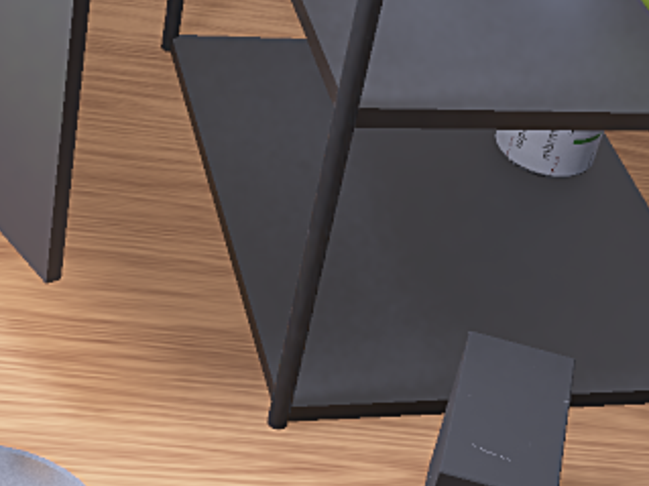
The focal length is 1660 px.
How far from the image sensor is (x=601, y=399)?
90.5 centimetres

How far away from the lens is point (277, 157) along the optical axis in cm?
102.0

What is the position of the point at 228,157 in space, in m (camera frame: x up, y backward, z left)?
(0.052, -1.011, 0.058)

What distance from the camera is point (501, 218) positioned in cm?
101.1

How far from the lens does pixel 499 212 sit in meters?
1.02

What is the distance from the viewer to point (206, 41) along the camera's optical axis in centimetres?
111.0

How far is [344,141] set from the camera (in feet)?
2.43

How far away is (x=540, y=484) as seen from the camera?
71.9cm

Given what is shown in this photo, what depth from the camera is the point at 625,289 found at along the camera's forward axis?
38.46 inches

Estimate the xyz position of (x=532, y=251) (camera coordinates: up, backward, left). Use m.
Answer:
(-0.005, -0.991, -0.124)

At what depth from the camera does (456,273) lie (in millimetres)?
961

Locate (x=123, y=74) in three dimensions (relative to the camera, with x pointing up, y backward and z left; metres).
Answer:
(0.109, -1.081, 0.130)

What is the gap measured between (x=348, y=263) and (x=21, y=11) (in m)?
0.30
